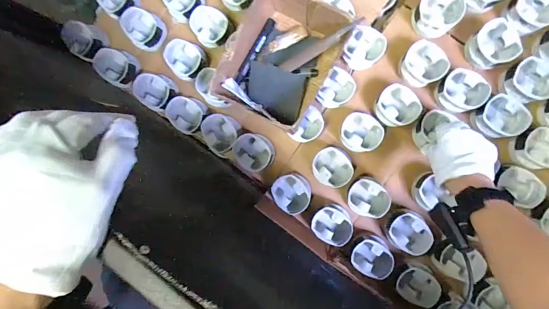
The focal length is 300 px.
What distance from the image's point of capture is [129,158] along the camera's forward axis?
0.246 meters

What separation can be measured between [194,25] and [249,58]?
0.490 feet

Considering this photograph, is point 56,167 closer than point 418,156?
Yes

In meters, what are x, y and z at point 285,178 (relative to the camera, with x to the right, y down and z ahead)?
(0.022, 0.048, 0.605)

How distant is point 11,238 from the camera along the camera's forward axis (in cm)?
22.5

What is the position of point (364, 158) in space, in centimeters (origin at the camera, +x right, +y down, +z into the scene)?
(18.1, 0.8, 60.1)

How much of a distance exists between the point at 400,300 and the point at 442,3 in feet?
1.821

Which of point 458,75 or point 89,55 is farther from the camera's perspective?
point 89,55

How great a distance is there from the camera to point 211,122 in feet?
1.968

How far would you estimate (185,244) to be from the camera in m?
0.440

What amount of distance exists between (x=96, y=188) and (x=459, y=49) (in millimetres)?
638

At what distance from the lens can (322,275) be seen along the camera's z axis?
21.70 inches

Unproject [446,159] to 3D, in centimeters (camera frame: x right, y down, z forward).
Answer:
(26.1, 0.8, 45.4)

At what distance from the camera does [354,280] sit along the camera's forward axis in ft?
1.830

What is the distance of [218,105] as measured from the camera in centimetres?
61.7

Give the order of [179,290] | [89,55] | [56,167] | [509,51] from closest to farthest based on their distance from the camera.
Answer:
1. [56,167]
2. [179,290]
3. [509,51]
4. [89,55]

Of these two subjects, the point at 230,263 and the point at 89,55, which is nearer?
the point at 230,263

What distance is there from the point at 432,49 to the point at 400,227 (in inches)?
13.11

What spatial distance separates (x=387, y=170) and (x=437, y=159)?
0.430 feet

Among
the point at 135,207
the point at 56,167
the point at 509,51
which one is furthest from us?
the point at 509,51

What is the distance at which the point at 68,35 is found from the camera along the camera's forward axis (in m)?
0.635

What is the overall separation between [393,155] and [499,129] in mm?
181

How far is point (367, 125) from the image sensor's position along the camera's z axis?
0.566 m
